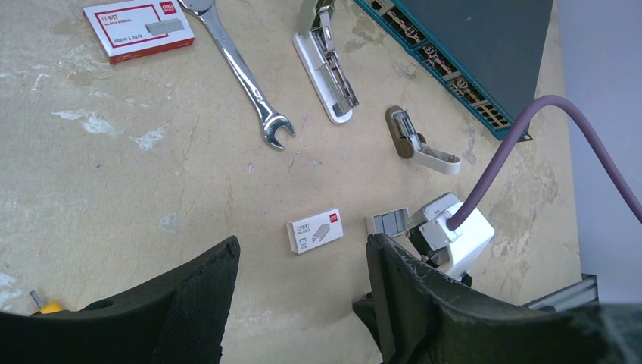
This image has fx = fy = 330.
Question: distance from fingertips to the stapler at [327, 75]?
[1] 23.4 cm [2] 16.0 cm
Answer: [1] 23.4 cm

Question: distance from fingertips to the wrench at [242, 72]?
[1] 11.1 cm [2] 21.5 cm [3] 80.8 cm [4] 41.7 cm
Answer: [2] 21.5 cm

